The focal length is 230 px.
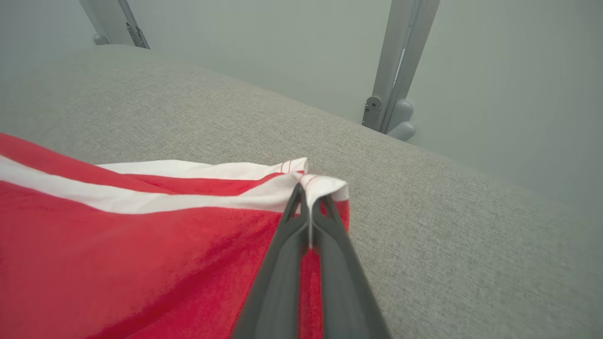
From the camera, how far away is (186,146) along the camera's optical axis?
189 millimetres

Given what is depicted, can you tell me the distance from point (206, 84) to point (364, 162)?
0.194 meters

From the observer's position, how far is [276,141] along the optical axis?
7.47 inches

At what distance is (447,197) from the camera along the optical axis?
15.0 centimetres

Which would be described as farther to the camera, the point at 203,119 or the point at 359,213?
the point at 203,119

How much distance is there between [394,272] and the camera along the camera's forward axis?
0.397 ft

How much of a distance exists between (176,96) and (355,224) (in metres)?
0.219

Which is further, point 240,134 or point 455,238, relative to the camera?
point 240,134

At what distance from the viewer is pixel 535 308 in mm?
106

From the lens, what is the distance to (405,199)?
151 mm

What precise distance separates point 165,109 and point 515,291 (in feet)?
0.958

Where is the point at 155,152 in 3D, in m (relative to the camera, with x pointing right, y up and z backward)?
(-0.116, 0.012, -0.186)

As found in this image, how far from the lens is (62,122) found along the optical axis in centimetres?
22.0

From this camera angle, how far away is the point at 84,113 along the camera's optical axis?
228mm

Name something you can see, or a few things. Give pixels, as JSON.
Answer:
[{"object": "red cloth", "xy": [142, 263]}]

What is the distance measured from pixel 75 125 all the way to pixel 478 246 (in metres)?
0.340

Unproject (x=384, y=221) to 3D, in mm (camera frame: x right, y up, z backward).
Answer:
(52, -33, -141)

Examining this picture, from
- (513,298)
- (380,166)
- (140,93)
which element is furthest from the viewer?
(140,93)
